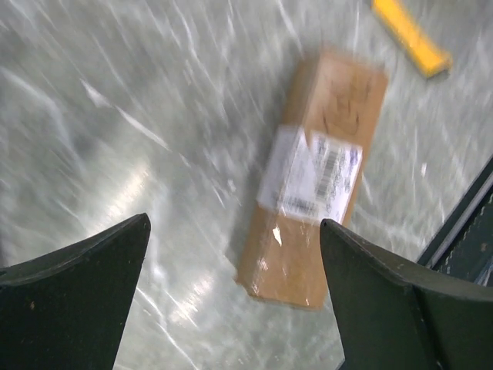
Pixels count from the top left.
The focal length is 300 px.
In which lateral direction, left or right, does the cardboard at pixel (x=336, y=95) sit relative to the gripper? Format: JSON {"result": "right"}
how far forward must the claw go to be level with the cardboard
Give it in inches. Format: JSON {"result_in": 6.0}
